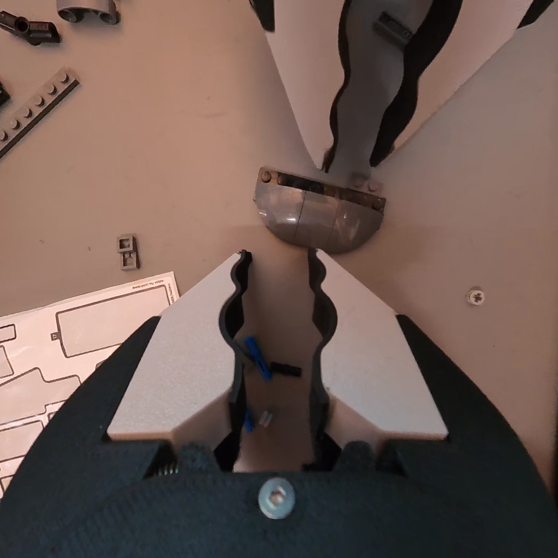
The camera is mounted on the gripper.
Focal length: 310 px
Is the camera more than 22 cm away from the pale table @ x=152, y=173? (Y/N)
N
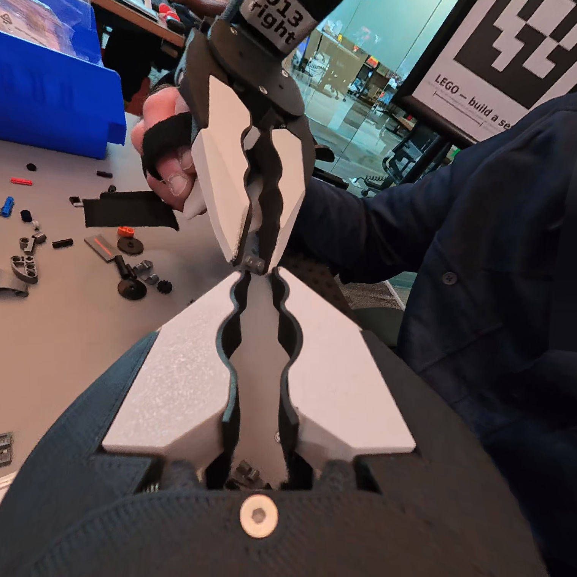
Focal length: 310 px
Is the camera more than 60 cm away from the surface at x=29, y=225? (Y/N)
N
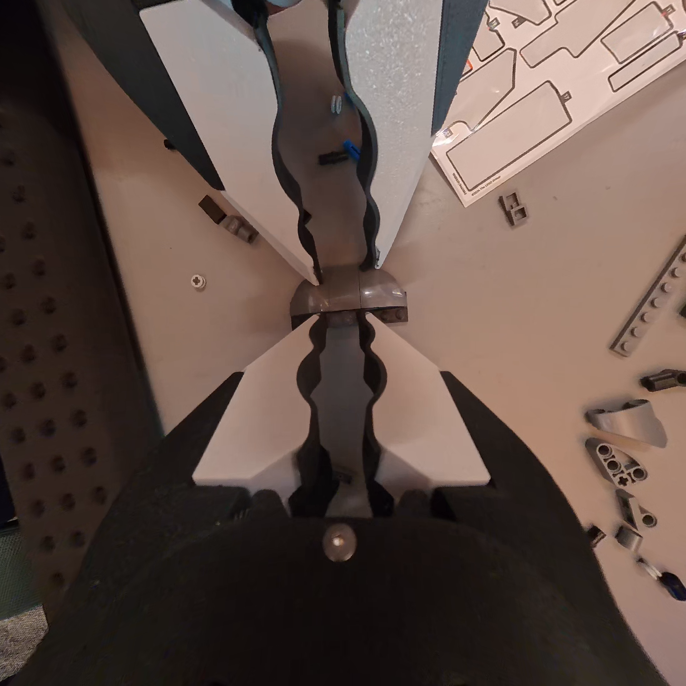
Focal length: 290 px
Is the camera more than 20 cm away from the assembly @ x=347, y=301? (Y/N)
N
